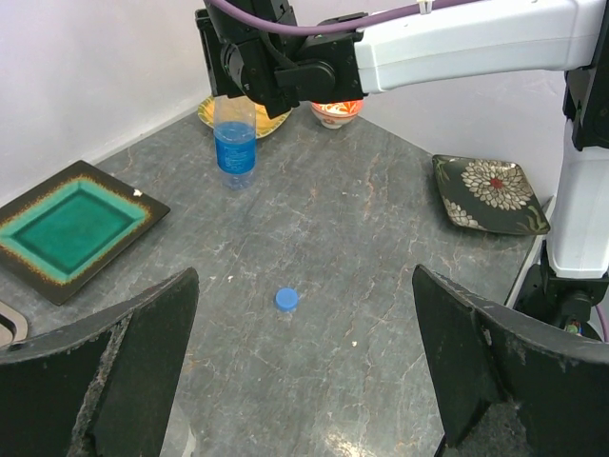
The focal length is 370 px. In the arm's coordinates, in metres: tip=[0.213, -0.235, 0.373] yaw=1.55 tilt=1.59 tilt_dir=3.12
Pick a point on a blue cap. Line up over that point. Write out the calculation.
Blue cap: at (286, 299)
Spot straight below the gripper: (280, 453)
Offset right in the picture ≈ 0.000 m
Offset up in the picture ≈ 0.193 m
Picture right, in the arm's axes = (cos(yaw), sin(yaw)) = (cos(1.55), sin(1.55)) = (0.021, 1.000)
Picture up, in the arm's axes = (-sin(yaw), cos(yaw)) = (-1.000, 0.021)
Move = offset right × picture right + offset up × picture up = 0.000 × (0.021, 1.000) + 0.193 × (-1.000, 0.021) = (-0.193, 0.004) m
New position = tip + move = (0.213, -0.235) + (-0.193, 0.004) = (0.020, -0.231) m
Length of the move = √((-0.193)² + 0.004²) = 0.193 m
Already lined up (within 0.02 m)? 0.193 ≥ 0.02, so no
